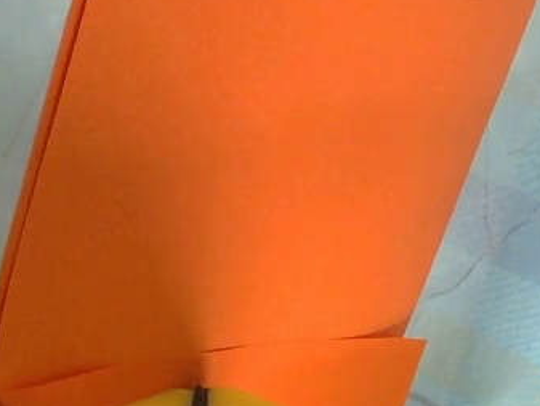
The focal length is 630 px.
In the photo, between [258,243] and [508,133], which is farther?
[508,133]

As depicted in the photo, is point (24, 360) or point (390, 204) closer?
point (24, 360)

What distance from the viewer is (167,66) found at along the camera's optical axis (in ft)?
0.216

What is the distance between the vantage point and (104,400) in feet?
0.257

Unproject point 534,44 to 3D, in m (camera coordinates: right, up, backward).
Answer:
(0.055, 0.034, -0.139)

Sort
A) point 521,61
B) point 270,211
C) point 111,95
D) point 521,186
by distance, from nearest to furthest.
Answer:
point 111,95
point 270,211
point 521,61
point 521,186

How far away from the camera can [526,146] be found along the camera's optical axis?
0.159m

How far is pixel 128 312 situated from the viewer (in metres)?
0.076

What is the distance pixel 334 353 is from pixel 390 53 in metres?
0.057

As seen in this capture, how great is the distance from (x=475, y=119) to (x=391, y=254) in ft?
0.105

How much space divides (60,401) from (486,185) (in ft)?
0.360

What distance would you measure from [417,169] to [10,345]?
0.261 feet

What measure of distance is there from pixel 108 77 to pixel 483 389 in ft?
0.636

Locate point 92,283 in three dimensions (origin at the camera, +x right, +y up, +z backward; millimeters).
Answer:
(-20, -9, -69)

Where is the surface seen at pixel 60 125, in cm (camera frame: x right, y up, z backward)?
(-2.0, 0.7, -5.8)

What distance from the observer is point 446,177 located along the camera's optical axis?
129mm

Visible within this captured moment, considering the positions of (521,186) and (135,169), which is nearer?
(135,169)

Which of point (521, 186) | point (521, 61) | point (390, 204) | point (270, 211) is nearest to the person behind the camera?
point (270, 211)

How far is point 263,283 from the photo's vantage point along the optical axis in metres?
0.095

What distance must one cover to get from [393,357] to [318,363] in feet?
0.106

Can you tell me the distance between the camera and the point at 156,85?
0.215ft

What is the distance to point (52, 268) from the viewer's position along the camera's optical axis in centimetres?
6.4

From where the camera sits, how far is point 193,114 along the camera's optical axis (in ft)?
0.233
